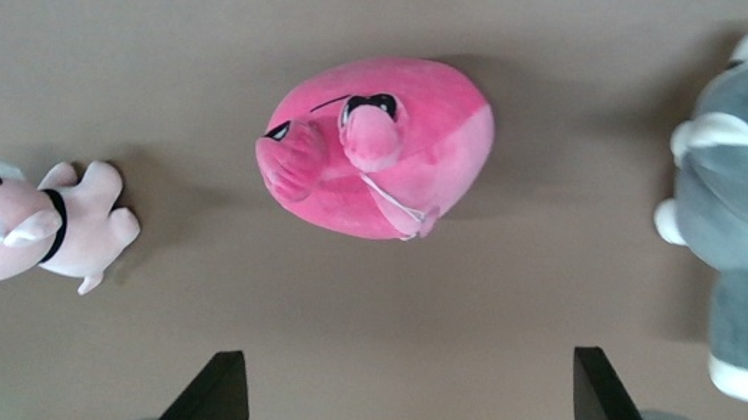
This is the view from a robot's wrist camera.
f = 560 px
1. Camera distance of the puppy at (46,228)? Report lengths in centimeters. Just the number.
47.7
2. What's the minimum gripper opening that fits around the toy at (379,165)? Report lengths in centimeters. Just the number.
15.0
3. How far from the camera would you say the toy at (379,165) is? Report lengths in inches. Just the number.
13.4
